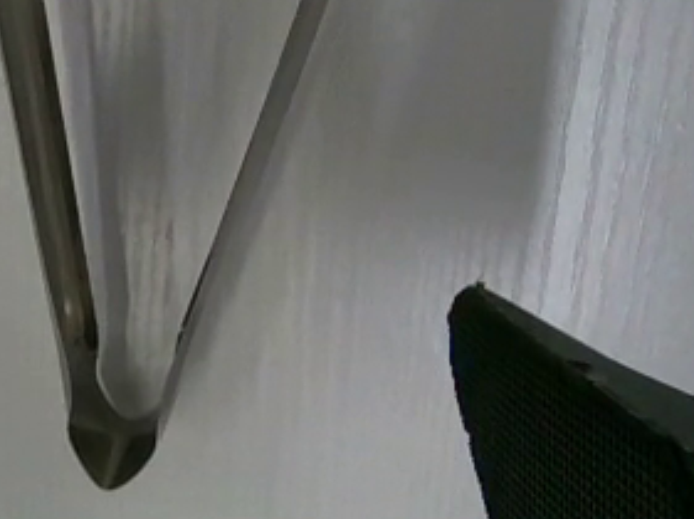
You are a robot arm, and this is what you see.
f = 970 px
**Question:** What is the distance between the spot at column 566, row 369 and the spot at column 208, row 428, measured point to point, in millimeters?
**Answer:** 121 mm

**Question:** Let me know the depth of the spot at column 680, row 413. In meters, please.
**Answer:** 0.104 m

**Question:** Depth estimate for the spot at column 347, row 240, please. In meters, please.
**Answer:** 0.201 m

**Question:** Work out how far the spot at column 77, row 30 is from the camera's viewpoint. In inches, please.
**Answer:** 7.3 in

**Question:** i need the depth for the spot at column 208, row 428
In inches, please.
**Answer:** 8.6 in

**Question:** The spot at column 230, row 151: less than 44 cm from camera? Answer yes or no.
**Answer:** yes

